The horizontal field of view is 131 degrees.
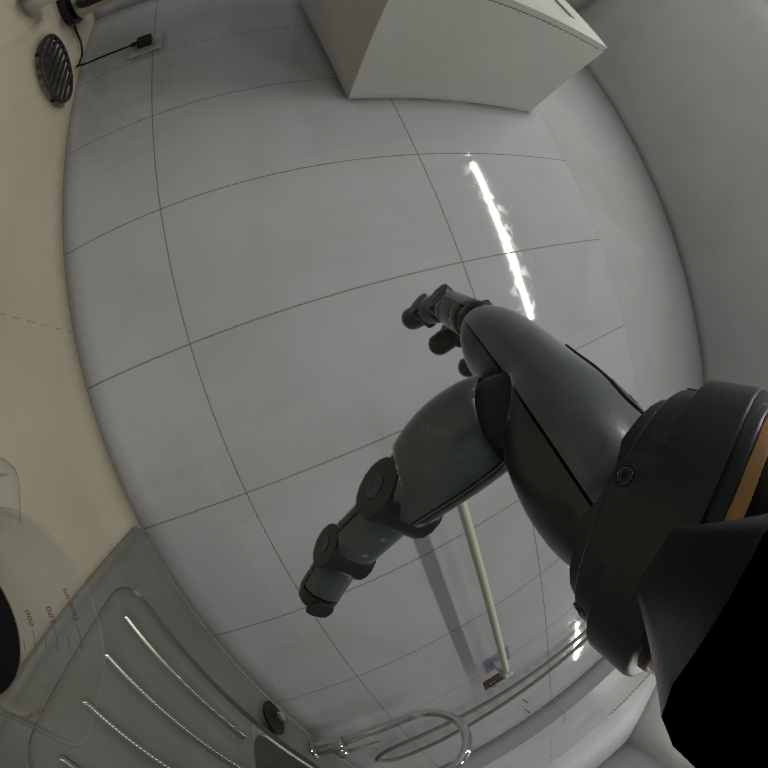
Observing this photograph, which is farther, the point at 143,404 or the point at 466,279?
the point at 466,279

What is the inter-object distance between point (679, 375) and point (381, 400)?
116.6 cm

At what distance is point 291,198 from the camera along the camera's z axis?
0.501m

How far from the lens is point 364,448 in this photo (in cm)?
54.6

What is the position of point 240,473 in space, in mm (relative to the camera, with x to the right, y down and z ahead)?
(-225, 141, 484)

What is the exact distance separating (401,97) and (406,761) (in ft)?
6.108

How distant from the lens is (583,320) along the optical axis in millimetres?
710

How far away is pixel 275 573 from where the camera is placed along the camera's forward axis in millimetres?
498

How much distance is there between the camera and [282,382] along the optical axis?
0.505 meters

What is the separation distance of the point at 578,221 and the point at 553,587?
0.975 meters

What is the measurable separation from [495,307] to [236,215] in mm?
521

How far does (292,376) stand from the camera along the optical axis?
1.672 feet

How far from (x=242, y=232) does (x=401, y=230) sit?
277mm

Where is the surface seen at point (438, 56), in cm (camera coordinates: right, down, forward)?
(10.7, -64.4, 43.3)

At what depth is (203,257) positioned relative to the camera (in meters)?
0.460

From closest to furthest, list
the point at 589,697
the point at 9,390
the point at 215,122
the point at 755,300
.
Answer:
1. the point at 9,390
2. the point at 215,122
3. the point at 755,300
4. the point at 589,697

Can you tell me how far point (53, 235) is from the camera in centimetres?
33.4

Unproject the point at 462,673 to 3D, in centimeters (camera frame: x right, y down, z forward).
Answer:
(20.3, 74.9, 62.8)

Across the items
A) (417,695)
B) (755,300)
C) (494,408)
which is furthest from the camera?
(755,300)

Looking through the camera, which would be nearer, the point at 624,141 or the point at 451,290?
the point at 451,290

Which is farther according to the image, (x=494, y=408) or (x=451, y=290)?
(x=451, y=290)

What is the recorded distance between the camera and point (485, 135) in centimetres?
62.7

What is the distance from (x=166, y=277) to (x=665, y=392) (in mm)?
1396
